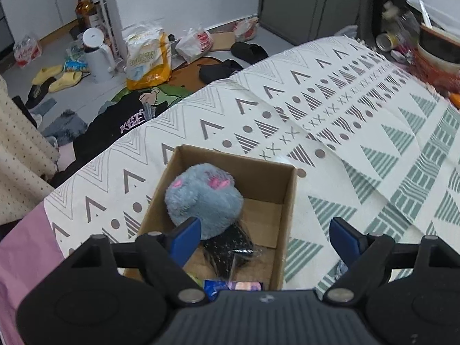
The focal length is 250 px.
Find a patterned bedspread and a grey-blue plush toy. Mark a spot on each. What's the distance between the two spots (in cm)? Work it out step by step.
Patterned bedspread: pixel (383, 155), depth ≈ 44.9 cm
Grey-blue plush toy: pixel (204, 192), depth ≈ 27.7 cm
Difference in the image plane ≈ 29.6 cm
Depth difference = 44.9 − 27.7 = 17.2 cm
Distance = √(difference in the image plane² + depth difference²) = √(29.6² + 17.2²) = 34.2 cm
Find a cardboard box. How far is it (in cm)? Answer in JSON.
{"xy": [265, 184], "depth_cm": 34.4}
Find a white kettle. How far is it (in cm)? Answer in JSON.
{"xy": [98, 56], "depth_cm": 105.3}
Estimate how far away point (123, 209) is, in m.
0.356
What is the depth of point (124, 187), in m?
0.376
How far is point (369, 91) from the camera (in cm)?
54.8
